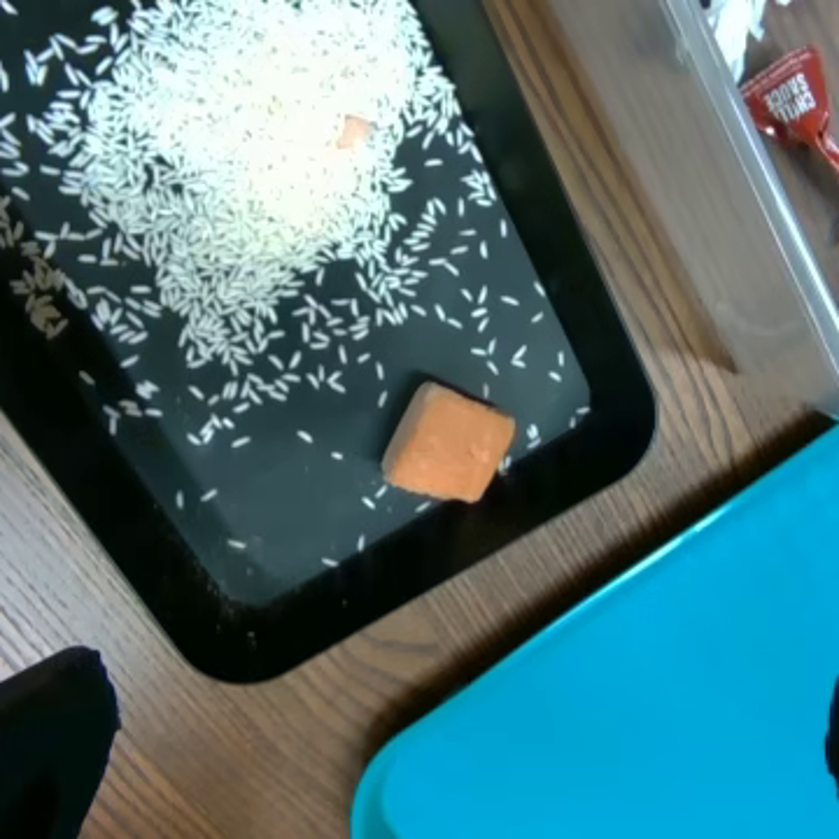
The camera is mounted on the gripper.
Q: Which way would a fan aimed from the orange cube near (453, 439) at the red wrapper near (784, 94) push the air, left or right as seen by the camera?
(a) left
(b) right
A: b
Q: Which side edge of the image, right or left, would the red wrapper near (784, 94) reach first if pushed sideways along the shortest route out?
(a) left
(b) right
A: b
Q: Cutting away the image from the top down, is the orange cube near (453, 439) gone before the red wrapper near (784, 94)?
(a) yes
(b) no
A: b
